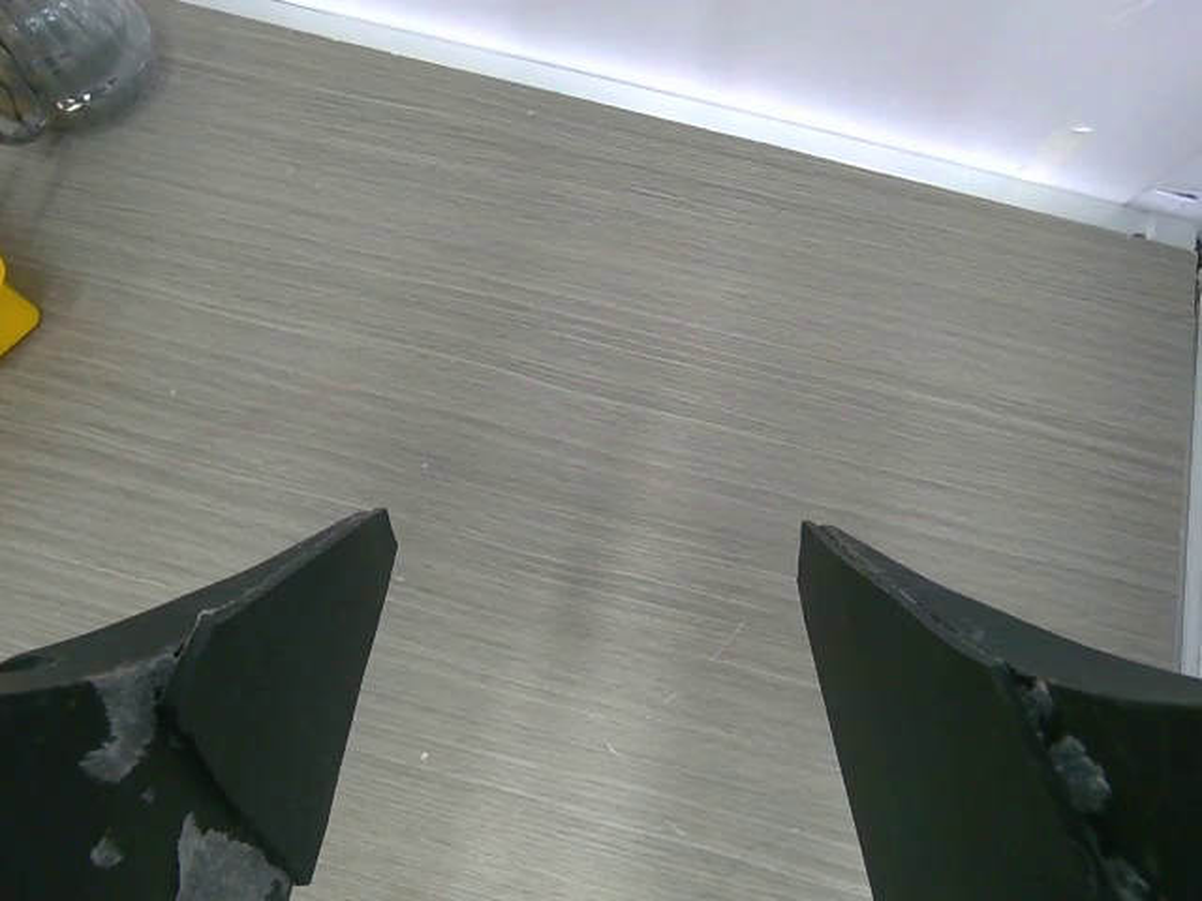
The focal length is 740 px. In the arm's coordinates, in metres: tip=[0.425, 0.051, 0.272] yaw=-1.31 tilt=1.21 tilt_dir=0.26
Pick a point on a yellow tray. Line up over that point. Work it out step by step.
Yellow tray: at (19, 314)
Where the gripper would land: (588, 639)
Gap right in the image ≈ -0.326 m
Gap up in the image ≈ 0.173 m
Image right, in the arm's axes = (cos(yaw), sin(yaw)) = (cos(-1.31), sin(-1.31)) = (0.258, -0.966)
Image up, in the arm's axes = (-sin(yaw), cos(yaw)) = (0.966, 0.258)
Move = gap right * image right + gap up * image up = -0.326 * (0.258, -0.966) + 0.173 * (0.966, 0.258) = (0.083, 0.360) m
New position = tip + move = (0.425, 0.051) + (0.083, 0.360) = (0.508, 0.411) m
Length of the move = sqrt(0.083^2 + 0.360^2) = 0.369 m
Lined up before moving (within 0.02 m)? 0.369 >= 0.02, so no
